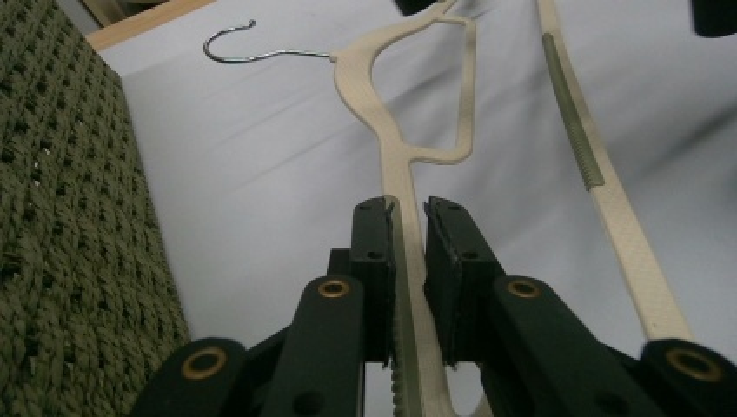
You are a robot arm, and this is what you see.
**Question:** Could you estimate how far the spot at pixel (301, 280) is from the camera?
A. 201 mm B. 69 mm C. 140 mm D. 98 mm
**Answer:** A.

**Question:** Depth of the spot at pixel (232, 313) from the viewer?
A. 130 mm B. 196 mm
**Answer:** B.

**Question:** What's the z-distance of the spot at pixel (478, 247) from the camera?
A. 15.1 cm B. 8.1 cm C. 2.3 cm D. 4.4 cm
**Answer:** B.

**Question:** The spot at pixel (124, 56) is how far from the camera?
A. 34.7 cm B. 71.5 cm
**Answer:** A.

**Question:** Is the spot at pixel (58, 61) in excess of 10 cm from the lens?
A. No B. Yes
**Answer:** B.

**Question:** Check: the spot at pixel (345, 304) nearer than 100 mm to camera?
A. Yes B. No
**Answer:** A.

